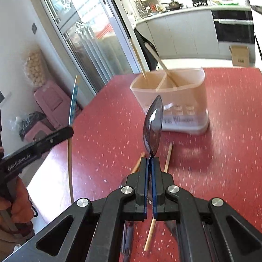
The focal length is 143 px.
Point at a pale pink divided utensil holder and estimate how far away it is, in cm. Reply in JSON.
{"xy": [175, 97], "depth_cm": 26.3}
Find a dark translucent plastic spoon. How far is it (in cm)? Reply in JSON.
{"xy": [153, 125], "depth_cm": 12.4}
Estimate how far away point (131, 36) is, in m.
0.607
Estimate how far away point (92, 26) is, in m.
0.653
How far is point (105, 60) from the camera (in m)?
0.866
